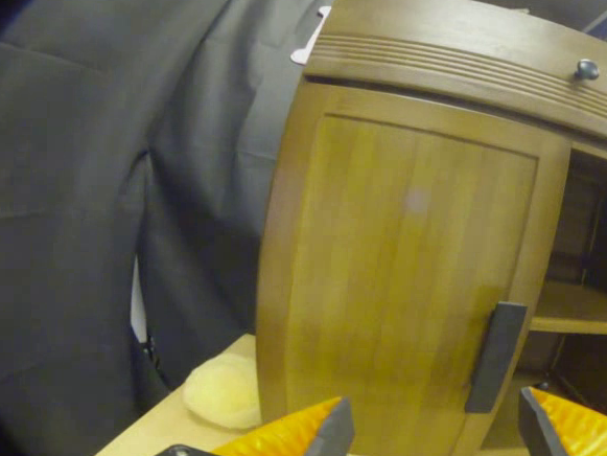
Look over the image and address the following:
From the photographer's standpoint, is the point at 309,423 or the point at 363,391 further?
the point at 363,391

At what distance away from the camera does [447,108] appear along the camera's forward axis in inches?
6.80

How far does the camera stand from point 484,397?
178 mm

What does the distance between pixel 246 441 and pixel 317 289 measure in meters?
0.12

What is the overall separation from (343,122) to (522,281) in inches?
6.18

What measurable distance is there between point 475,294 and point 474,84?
15.0 centimetres

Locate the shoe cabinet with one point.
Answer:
(494, 164)

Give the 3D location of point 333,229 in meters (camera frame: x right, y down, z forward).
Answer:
(0.018, 0.001, 0.197)

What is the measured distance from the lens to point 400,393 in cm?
20.1

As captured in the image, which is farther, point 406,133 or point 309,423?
point 406,133

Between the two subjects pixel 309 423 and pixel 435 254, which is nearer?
pixel 309 423

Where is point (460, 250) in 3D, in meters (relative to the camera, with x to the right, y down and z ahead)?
(0.091, 0.015, 0.178)

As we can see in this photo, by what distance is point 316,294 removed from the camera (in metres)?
0.20

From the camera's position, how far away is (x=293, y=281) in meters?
0.21

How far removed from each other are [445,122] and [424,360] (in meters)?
0.17

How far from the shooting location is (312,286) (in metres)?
0.20

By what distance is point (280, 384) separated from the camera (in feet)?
0.72

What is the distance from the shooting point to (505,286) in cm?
17.3
